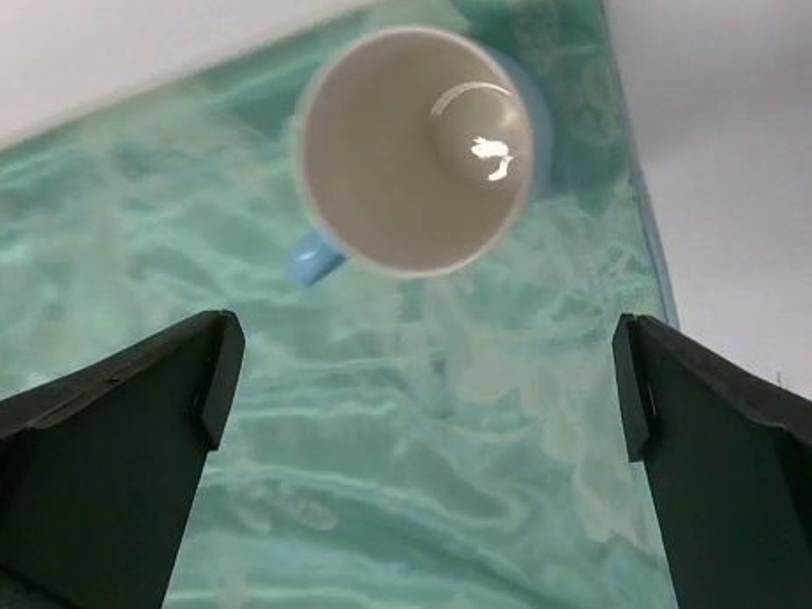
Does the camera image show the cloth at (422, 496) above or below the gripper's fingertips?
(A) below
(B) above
(A)
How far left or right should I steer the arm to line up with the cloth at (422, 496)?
0.010 m to the left
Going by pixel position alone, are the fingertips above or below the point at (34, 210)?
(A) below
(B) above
(A)
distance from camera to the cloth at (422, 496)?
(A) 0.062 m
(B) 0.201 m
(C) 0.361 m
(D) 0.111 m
(C)
